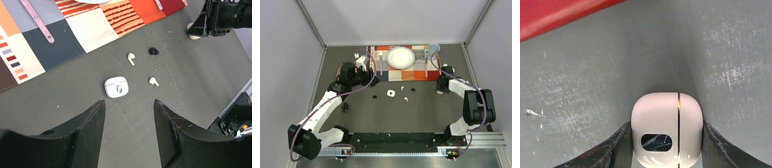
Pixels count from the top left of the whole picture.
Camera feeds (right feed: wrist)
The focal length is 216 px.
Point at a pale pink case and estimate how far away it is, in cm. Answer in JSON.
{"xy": [663, 110], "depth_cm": 12.4}
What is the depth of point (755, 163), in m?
0.081
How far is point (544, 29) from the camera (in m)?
0.121
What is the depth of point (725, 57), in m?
0.135
